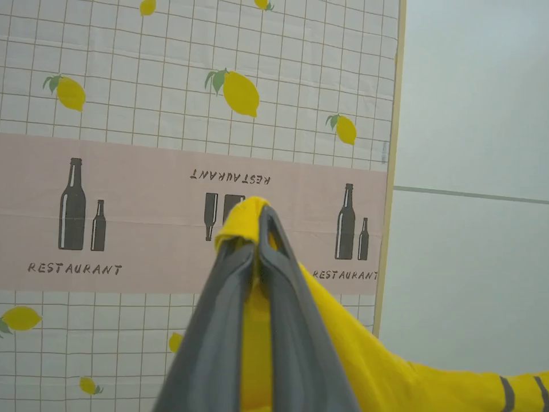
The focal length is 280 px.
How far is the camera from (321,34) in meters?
0.623

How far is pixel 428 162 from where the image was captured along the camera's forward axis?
37.40 inches

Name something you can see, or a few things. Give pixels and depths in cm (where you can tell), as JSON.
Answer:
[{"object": "lemon-and-bottle backdrop cloth", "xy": [74, 143], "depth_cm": 48.8}, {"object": "garment", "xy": [393, 372]}]

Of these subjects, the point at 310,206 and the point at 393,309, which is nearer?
the point at 310,206

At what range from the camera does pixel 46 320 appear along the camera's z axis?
19.46 inches

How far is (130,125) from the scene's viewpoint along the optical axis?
0.517 meters

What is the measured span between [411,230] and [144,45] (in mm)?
908

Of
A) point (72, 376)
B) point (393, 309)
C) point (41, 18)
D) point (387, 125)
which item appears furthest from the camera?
point (393, 309)

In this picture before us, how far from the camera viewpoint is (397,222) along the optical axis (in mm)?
926

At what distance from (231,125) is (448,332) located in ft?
3.326

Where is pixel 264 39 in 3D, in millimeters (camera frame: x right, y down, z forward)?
(-21, -358, 585)

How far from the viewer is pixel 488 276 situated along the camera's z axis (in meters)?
1.056

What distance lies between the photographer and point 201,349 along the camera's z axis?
0.054 metres

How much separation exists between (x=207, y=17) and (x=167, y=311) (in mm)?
615

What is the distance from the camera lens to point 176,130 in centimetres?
54.4

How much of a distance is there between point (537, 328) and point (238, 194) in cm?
133.6

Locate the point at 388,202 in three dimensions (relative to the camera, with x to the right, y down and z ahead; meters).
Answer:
(0.272, -0.009, 0.702)

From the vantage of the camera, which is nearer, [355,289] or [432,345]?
[355,289]
